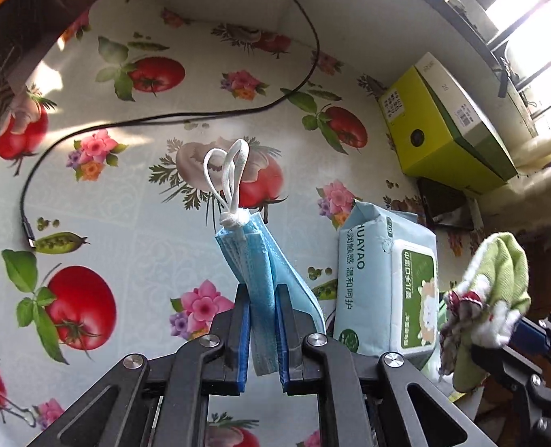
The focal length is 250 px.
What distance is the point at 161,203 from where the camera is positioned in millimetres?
189

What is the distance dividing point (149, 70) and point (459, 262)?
20.35 inches

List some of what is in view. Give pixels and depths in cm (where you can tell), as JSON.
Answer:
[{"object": "sock", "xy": [500, 277]}, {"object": "black cable", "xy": [180, 116]}, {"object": "folded blue face mask", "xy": [257, 265], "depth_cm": 10.3}, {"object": "flowered tablecloth", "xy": [132, 216], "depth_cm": 17.6}]

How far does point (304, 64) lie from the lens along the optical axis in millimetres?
321

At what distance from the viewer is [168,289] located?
0.172m

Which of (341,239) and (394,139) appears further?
(394,139)

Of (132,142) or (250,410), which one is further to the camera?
(132,142)

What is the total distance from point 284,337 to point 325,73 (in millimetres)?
378

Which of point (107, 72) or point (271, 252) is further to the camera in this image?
point (107, 72)

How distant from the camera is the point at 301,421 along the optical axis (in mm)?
173

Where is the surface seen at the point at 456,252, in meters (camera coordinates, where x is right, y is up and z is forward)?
(0.294, -0.045, 0.325)

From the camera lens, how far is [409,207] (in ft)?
0.992

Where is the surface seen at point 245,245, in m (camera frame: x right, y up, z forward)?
(-0.012, -0.009, 0.101)

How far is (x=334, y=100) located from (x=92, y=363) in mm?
402

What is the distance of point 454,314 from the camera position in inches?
3.51

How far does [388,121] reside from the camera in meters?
0.343

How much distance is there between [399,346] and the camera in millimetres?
153

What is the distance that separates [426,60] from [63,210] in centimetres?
47.3
